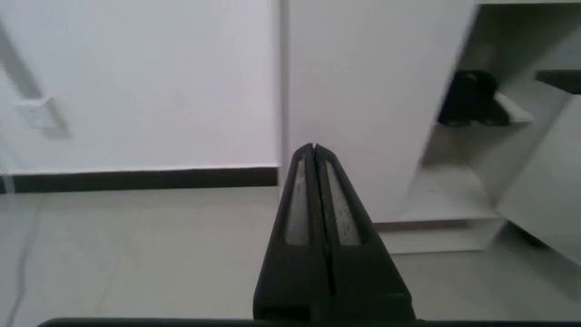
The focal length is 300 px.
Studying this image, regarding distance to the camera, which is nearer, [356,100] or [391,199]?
[356,100]

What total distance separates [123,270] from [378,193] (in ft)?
1.607

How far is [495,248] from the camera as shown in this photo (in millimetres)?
617

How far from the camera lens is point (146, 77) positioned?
54.1 cm

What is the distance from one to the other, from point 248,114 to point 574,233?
0.556 meters

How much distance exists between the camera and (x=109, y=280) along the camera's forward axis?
0.545 meters

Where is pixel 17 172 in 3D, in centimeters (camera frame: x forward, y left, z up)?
(64.4, 59.8, -0.9)

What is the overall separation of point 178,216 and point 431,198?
52.0 cm

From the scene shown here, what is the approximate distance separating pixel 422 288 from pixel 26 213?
0.846 meters

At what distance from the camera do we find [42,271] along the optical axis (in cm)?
55.6

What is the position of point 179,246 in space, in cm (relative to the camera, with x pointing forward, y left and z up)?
(59.3, 22.1, -15.9)

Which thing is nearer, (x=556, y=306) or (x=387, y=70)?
(x=387, y=70)

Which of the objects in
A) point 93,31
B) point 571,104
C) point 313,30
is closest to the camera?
point 313,30

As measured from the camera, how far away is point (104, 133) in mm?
604

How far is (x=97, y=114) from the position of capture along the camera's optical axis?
0.577 metres

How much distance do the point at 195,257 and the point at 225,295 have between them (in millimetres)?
100

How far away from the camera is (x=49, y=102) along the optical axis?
21.60 inches

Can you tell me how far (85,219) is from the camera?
635mm

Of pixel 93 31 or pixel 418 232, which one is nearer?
pixel 93 31

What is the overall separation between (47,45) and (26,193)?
37.2cm

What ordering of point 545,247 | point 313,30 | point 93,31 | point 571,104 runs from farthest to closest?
1. point 545,247
2. point 93,31
3. point 571,104
4. point 313,30

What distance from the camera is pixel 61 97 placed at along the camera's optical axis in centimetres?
55.2

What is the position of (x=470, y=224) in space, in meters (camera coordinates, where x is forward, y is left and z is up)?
(0.619, -0.385, -0.121)
